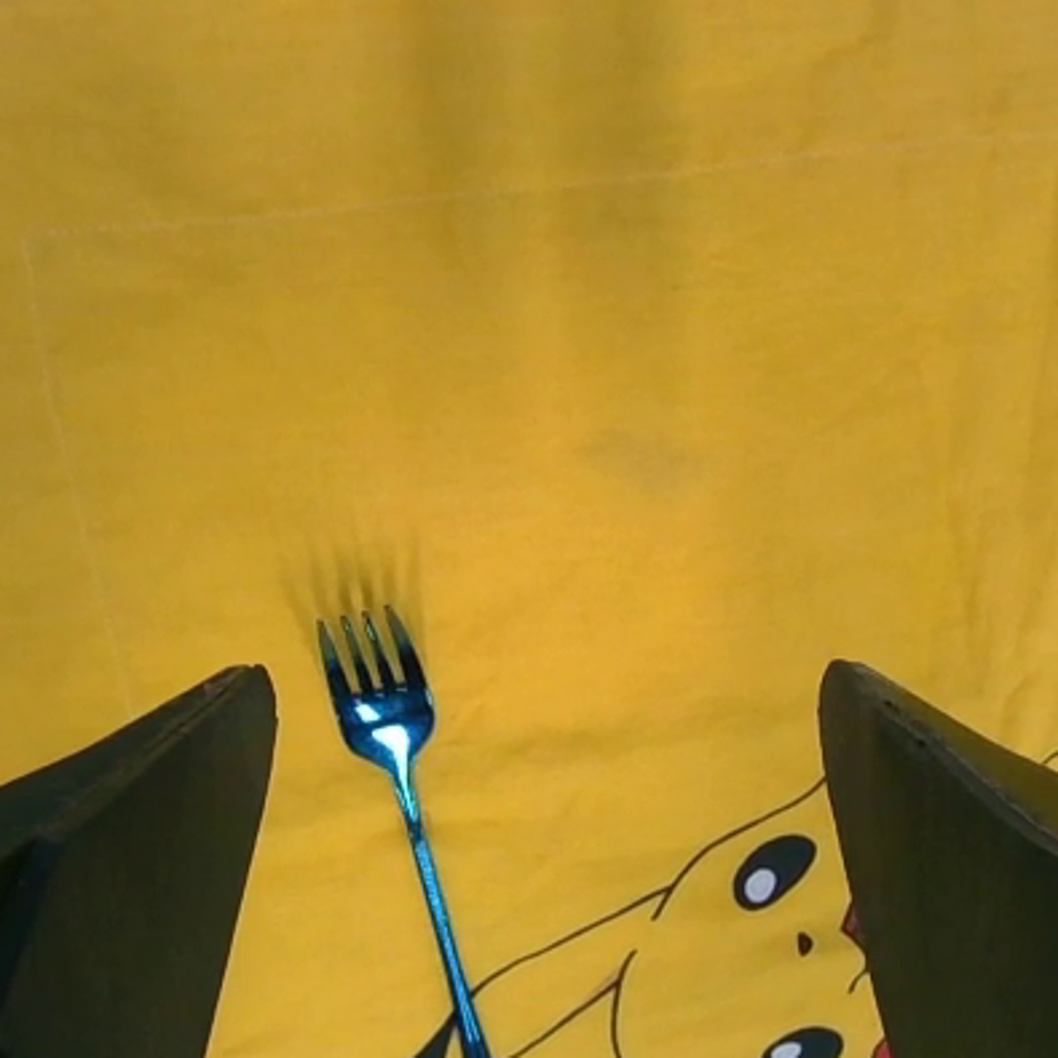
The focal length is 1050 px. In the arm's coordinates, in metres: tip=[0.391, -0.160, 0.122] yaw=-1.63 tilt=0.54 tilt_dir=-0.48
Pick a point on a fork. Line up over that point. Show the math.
Fork: pixel (381, 713)
Going straight down, the gripper lands at: (442, 477)
Error right in the image ≈ -0.017 m
Error up in the image ≈ -0.060 m
Image right, in the arm's axes = (cos(yaw), sin(yaw)) = (cos(-1.63), sin(-1.63)) = (-0.059, -0.998)
Image up, in the arm's axes = (-sin(yaw), cos(yaw)) = (0.998, -0.059)
Move = error right · image right + error up · image up = -0.017 · (-0.059, -0.998) + (-0.060) · (0.998, -0.059) = (-0.059, 0.021) m
New position = tip + move = (0.391, -0.160) + (-0.059, 0.021) = (0.332, -0.139) m
Length of the move = √((-0.059)² + 0.021²) = 0.063 m
Lined up already (within 0.02 m)? 0.063 ≥ 0.02, so no
